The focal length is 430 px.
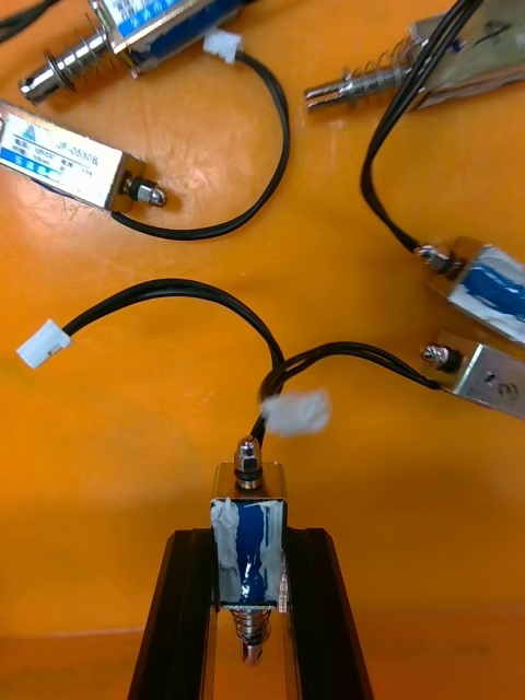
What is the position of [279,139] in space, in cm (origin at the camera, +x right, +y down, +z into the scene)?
(0.7, -4.9, 10.6)

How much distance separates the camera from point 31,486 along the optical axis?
0.446ft

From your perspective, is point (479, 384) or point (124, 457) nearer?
point (479, 384)

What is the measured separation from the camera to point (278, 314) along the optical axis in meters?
0.12

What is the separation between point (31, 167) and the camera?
9.4cm

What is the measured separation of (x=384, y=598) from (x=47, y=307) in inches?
5.48

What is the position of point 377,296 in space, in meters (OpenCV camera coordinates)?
(0.033, -0.011, 0.115)

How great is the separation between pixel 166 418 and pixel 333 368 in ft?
0.17

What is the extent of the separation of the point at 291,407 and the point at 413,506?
5.0cm

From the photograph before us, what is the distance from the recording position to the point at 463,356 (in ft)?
0.34

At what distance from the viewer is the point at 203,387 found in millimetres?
124

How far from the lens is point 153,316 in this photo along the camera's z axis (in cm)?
11.9

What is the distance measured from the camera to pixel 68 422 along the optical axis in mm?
129

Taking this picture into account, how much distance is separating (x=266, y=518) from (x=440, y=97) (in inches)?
4.00

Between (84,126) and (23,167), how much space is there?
0.02 m

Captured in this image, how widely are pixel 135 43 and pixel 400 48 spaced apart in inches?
2.24

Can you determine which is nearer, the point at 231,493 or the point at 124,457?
the point at 231,493

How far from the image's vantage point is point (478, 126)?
0.10 meters

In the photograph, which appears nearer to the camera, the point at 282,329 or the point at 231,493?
the point at 231,493

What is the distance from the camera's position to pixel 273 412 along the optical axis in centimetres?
12.4

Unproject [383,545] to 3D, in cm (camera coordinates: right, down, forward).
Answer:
(4.1, 6.5, 13.5)
